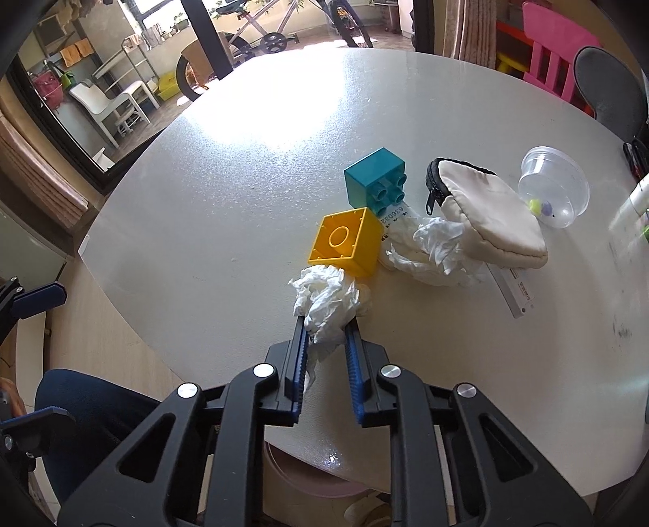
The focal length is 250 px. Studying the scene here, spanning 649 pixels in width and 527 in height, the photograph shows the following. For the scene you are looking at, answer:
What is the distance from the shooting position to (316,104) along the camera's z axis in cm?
24.4

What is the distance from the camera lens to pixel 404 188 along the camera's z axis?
0.555 ft

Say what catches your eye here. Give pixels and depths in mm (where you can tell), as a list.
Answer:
- yellow block (347, 241): 127 mm
- crumpled white tissue (327, 300): 108 mm
- white table (243, 195): 198 mm
- cream pouch (491, 219): 102 mm
- clear plastic cup (554, 191)
- ruler (513, 290): 116 mm

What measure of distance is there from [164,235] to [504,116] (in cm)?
38.4

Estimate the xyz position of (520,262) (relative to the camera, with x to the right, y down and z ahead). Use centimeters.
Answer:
(10.1, -0.1, 10.0)

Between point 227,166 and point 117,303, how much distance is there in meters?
0.180

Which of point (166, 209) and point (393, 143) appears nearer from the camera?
point (393, 143)

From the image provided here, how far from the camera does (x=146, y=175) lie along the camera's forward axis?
10.67 inches

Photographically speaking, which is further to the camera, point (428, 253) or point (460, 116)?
point (460, 116)

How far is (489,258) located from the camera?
3.97 inches

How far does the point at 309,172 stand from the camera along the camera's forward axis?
19.3cm

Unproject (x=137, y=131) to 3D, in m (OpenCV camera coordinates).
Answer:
(-1.847, -1.308, 1.695)

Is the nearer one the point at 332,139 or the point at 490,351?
the point at 490,351

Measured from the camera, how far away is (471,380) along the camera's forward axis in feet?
0.355

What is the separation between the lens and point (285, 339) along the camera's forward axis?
0.140m

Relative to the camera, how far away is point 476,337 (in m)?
0.118

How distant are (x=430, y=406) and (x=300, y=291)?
0.261 feet

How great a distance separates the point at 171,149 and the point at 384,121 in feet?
0.946
